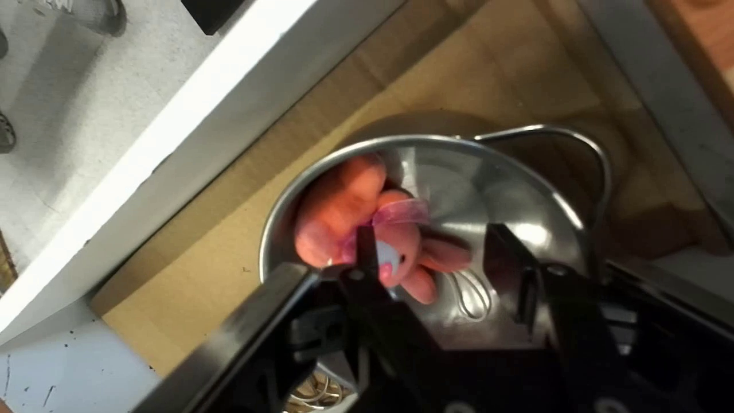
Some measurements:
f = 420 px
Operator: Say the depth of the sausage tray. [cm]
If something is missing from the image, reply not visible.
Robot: not visible
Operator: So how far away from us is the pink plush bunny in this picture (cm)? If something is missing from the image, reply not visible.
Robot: About 17.7 centimetres.
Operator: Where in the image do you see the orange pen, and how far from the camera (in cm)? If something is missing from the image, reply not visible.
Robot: not visible
